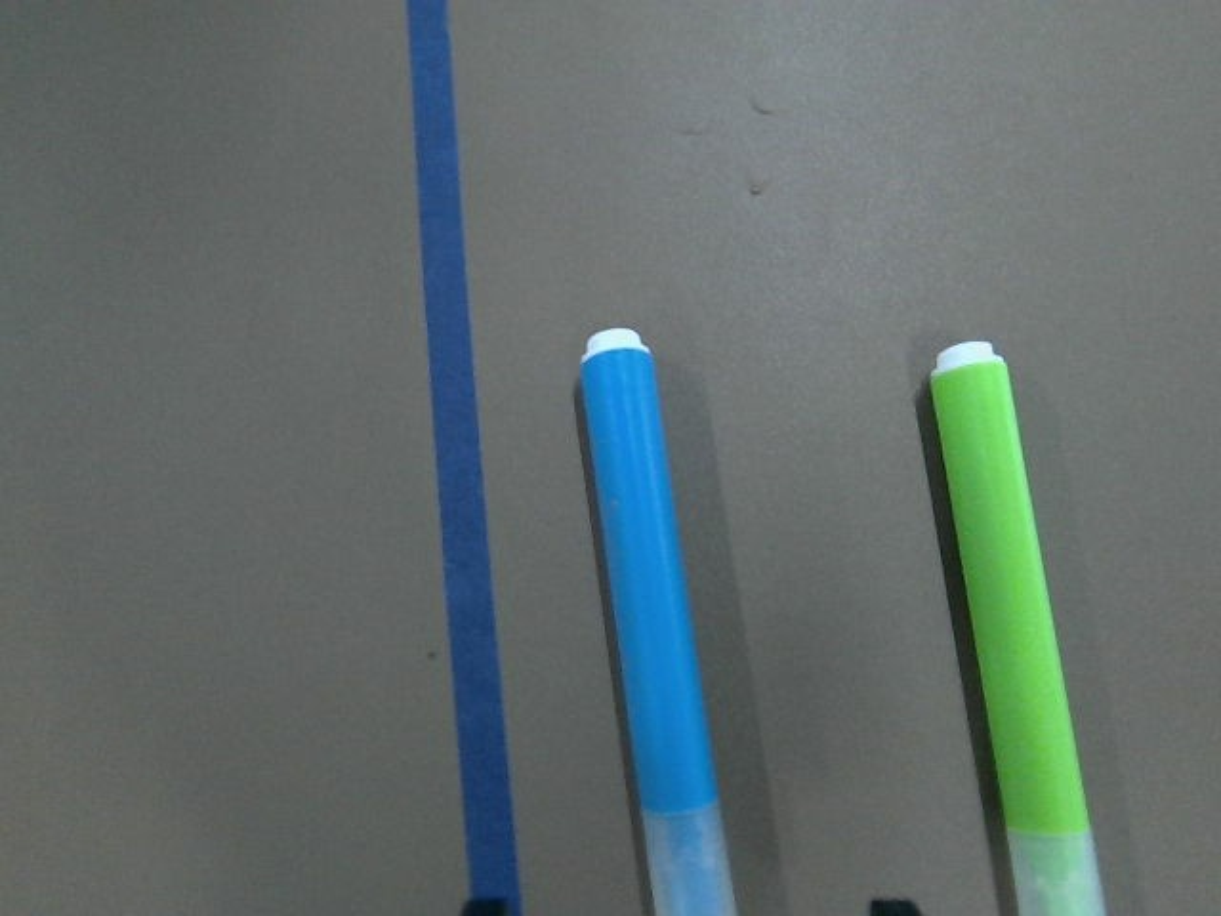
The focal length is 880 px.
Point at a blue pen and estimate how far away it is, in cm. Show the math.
Position in the image: (649, 611)
Edges: (612, 631), (691, 619)
Span in pixels = √((691 − 612)² + (631 − 619)²) = 80 px
Physical span ≈ 1.6 cm
Distance = focal length × physical span / span in pixels = 880 × 1.6 / 80 = 17.6 cm
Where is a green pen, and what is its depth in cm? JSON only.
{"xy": [1012, 611], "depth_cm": 17.3}
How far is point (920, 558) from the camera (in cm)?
18.8
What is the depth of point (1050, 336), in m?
0.197
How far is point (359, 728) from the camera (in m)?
0.184
